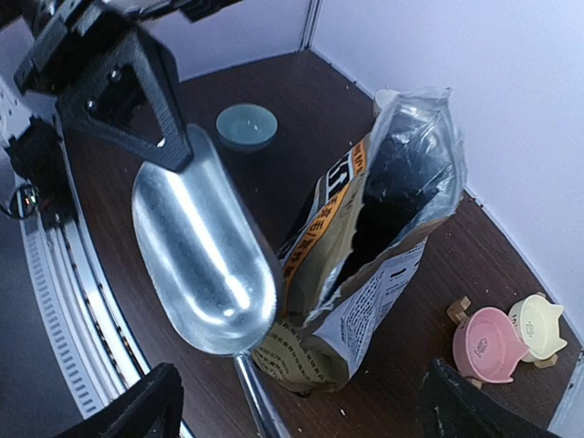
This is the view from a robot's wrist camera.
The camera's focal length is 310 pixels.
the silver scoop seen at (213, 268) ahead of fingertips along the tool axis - 6 cm
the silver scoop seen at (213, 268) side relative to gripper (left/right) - left
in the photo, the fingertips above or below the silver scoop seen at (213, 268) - below
